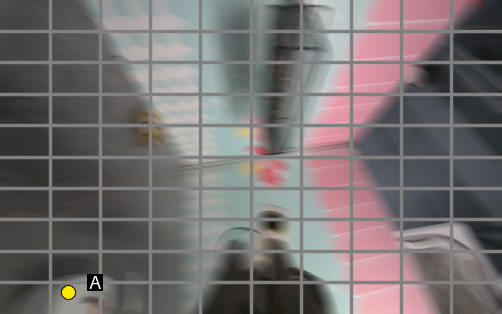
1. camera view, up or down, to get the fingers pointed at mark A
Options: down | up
down
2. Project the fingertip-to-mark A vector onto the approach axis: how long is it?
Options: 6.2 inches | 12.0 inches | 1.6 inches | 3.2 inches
1.6 inches
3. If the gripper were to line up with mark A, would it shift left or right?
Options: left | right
left
